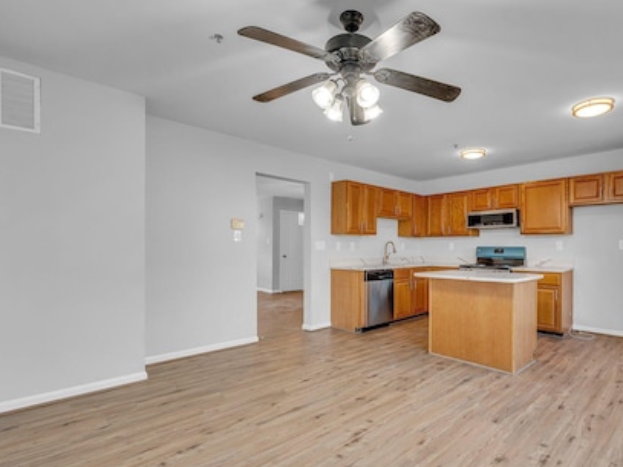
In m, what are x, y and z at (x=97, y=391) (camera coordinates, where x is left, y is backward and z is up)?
(1.77, -3.25, -1.33)

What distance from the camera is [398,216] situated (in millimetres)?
6493

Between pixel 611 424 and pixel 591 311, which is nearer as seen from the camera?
pixel 611 424

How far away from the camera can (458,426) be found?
2.40 meters

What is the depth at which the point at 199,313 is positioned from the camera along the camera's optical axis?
438cm

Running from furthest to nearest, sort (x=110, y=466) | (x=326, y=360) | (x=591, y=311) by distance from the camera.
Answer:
1. (x=591, y=311)
2. (x=326, y=360)
3. (x=110, y=466)

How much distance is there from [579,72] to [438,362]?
2905mm

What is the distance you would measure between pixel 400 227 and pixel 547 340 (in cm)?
315

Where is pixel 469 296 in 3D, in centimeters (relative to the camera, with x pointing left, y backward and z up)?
(-169, -374, -67)

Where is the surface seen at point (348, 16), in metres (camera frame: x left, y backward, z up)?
(-0.23, -2.15, 1.22)

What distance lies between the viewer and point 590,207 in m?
4.93

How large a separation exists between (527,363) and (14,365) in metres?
4.48

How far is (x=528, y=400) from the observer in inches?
108

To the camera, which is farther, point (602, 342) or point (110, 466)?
point (602, 342)

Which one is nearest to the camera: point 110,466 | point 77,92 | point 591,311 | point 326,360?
point 110,466

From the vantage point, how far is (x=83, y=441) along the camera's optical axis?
2451mm

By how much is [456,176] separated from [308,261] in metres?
3.35

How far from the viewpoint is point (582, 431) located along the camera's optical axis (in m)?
2.25

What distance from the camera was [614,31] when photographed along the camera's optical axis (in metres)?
2.20

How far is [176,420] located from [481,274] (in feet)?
10.4

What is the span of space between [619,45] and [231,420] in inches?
145

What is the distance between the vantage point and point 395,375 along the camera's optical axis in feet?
11.2

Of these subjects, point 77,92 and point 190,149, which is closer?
point 77,92
